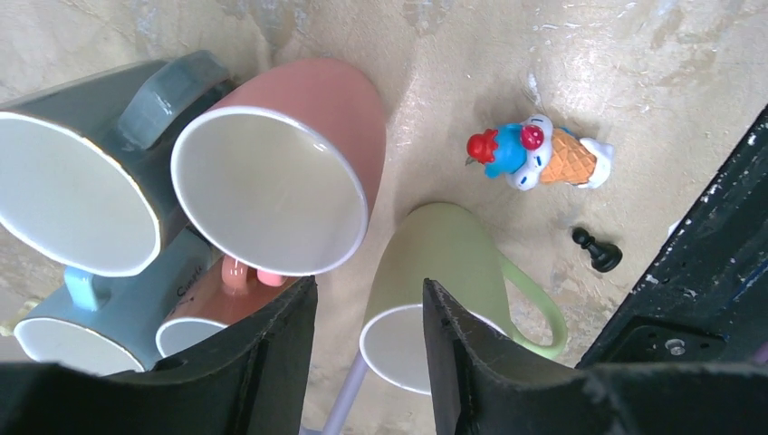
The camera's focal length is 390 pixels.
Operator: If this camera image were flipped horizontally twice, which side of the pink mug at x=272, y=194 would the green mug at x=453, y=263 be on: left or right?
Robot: Right.
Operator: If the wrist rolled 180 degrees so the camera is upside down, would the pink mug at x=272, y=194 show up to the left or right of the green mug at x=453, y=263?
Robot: Right.
